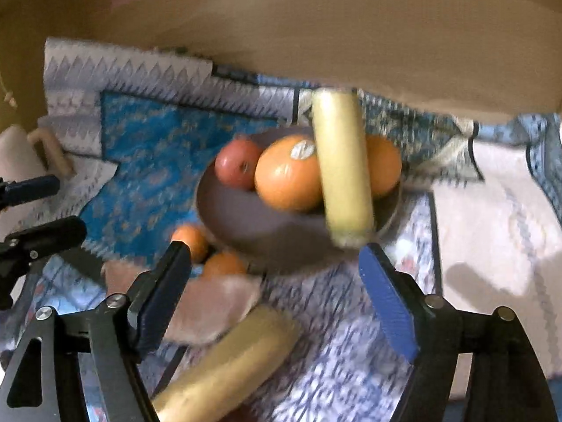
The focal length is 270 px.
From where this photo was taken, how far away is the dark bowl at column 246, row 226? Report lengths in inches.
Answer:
9.3 in.
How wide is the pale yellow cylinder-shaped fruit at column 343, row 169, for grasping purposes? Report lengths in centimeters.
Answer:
3.7 cm.
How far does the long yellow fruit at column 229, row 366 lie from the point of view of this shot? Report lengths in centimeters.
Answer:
11.7 cm.
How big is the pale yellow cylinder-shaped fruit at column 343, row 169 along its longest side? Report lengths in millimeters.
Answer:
116 mm.
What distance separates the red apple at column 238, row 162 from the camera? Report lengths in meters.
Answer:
0.248 m.
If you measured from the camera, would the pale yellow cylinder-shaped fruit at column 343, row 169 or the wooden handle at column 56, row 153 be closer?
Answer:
The pale yellow cylinder-shaped fruit.
